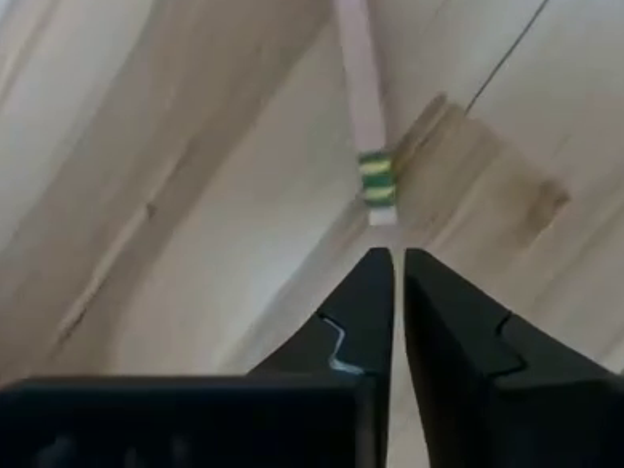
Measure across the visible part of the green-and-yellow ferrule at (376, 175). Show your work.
True size ~ 1.4 cm
Edges: (373, 152), (382, 207)
Size in pixels = sqrt((382 - 373)**2 + (207 - 152)**2) = 56 px
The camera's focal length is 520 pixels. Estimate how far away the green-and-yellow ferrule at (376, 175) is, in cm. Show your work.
Depth = focal length * true size / size in pixels = 520 * 1.4 / 56 = 13.0 cm
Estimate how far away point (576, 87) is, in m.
0.12
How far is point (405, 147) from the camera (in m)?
0.13
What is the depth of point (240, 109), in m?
0.13
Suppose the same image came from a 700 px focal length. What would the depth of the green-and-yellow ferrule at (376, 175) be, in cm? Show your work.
Depth = focal length * true size / size in pixels = 700 * 1.4 / 56 = 17.5 cm
